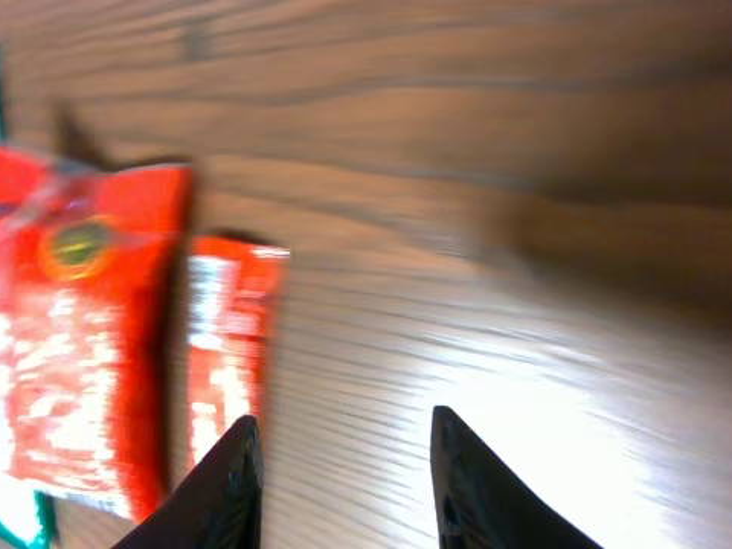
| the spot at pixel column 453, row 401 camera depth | 14 centimetres |
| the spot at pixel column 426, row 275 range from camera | 14 centimetres |
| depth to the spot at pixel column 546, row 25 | 12 centimetres |
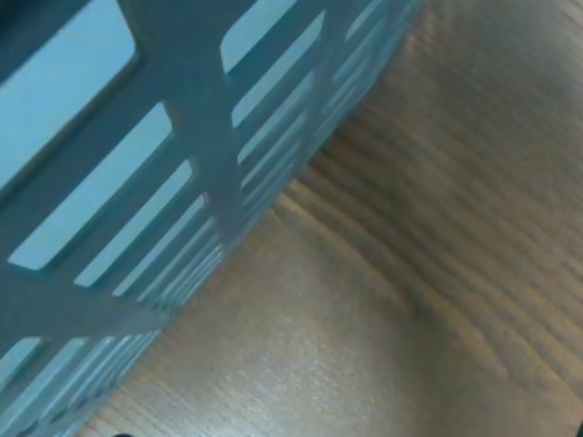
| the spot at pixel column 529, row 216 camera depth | 29 centimetres |
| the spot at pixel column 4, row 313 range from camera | 8 centimetres |
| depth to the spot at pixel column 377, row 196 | 30 centimetres |
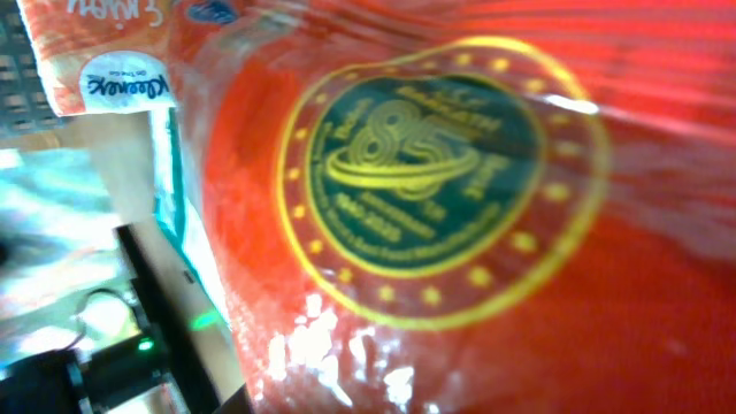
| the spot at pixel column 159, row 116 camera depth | 22 centimetres |
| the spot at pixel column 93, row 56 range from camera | 14 centimetres |
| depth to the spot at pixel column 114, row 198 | 58 centimetres |
